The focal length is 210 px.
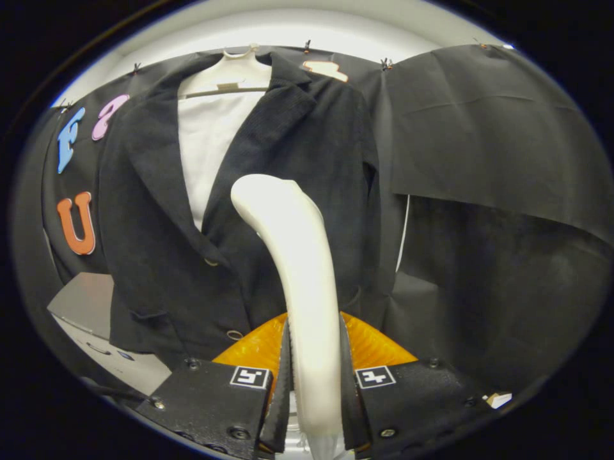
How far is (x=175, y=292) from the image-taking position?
0.189 metres

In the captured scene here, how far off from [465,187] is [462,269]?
324 millimetres

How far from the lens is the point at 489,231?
41.2cm

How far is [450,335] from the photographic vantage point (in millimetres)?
562

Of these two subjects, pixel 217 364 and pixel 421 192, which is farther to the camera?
pixel 421 192

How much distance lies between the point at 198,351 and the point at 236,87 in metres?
0.400

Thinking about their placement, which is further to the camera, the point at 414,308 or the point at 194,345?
the point at 414,308

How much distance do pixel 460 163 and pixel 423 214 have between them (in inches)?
12.82

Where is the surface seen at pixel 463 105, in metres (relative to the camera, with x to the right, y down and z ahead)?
(0.457, -0.434, 0.353)

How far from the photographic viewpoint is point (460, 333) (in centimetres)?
51.9

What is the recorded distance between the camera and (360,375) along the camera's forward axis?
0.060 metres

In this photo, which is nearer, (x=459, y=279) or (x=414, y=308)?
(x=459, y=279)

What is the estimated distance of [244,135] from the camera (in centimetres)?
17.8

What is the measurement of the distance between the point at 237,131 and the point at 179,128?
77 mm

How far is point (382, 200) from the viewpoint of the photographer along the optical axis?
0.773 meters

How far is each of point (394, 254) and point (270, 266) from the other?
74.5cm

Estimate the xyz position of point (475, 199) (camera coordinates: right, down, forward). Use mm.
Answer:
(451, -99, 409)

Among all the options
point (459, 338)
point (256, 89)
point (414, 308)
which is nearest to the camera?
point (256, 89)

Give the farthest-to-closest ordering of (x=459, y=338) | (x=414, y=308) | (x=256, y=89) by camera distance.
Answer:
(x=414, y=308) > (x=459, y=338) > (x=256, y=89)

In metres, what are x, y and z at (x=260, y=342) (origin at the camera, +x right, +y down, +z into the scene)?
(-0.027, 0.071, 0.096)

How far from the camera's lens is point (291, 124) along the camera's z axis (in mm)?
191

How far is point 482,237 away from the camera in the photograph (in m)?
0.440

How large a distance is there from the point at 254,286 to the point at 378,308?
816 millimetres
